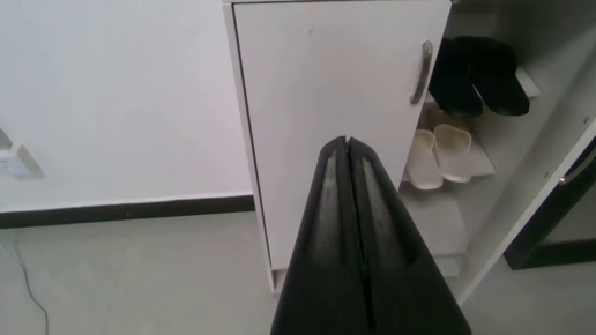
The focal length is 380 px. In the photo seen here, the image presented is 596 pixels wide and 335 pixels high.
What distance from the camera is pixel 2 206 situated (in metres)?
1.059

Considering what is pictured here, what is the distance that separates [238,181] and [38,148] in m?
0.475

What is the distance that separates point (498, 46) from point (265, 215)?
51.9cm

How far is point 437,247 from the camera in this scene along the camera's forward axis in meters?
0.924

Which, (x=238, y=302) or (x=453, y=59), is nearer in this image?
(x=453, y=59)

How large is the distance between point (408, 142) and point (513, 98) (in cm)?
20.0

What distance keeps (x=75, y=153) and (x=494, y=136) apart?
966 millimetres

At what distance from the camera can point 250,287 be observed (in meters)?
1.015

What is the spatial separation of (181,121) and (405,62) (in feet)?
1.889

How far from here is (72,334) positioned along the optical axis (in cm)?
94.5

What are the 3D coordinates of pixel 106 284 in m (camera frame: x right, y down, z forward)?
(-0.500, 0.307, 1.021)

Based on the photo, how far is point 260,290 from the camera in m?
1.008

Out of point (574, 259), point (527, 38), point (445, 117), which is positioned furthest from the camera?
point (574, 259)

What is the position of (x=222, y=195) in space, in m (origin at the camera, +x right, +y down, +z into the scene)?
(-0.215, 0.080, 1.104)

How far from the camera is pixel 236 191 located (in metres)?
1.098

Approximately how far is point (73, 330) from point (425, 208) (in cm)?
93.3

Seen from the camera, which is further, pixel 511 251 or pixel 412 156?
pixel 511 251

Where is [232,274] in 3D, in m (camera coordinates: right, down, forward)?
(-0.174, 0.287, 1.036)

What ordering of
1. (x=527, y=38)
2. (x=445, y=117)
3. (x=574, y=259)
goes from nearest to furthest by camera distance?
(x=527, y=38) → (x=445, y=117) → (x=574, y=259)

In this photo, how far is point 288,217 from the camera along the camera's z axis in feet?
2.338

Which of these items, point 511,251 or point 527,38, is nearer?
point 527,38

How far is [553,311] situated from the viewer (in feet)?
3.239

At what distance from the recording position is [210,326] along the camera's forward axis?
95.2 centimetres
